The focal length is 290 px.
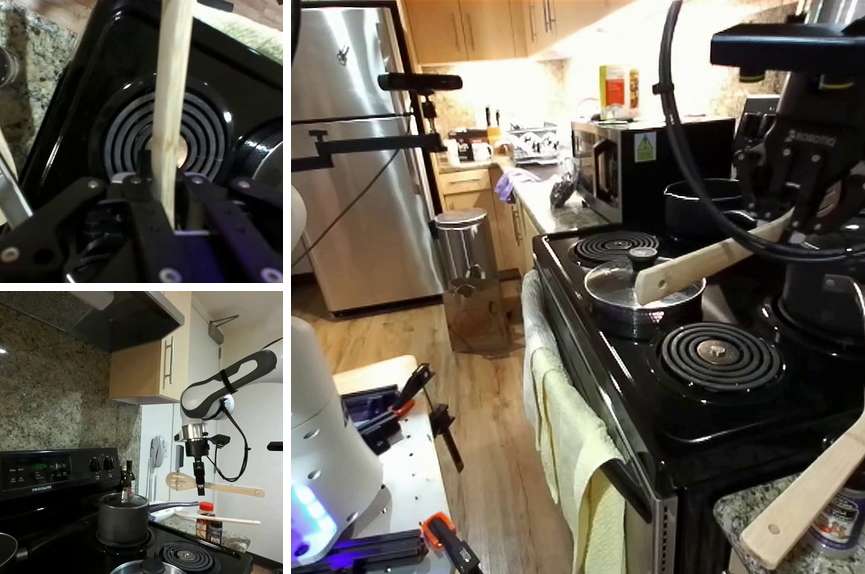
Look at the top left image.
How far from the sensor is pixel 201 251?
0.301 ft

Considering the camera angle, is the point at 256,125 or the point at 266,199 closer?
the point at 266,199

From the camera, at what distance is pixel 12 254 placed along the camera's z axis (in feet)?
0.261

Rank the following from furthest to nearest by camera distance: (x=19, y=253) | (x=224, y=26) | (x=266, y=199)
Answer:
(x=224, y=26), (x=266, y=199), (x=19, y=253)

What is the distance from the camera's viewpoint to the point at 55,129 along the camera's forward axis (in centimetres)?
32.0

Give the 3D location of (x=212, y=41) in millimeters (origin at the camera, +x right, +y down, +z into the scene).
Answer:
(79, -113, 343)

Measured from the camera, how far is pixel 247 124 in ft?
1.263

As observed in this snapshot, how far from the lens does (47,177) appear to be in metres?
0.330

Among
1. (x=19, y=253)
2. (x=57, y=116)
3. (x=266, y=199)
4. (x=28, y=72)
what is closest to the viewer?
(x=19, y=253)

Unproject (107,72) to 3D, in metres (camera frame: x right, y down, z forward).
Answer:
(-0.039, -0.078, 0.324)

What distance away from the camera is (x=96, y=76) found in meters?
0.321

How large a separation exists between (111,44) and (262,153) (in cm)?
22.3

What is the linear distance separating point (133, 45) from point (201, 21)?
80mm

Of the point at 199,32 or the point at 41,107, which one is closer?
the point at 199,32

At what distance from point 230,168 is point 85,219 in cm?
31.3

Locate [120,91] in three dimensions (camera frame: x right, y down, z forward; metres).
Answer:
(-0.025, -0.057, 0.330)

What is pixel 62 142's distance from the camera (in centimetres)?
32.7

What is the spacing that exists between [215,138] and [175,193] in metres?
0.238

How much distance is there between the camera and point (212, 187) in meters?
0.130

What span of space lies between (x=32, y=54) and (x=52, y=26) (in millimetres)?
44

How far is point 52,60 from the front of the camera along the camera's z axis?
1.169 feet

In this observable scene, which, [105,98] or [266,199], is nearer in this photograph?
[266,199]

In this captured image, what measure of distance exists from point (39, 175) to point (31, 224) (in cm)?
24.7
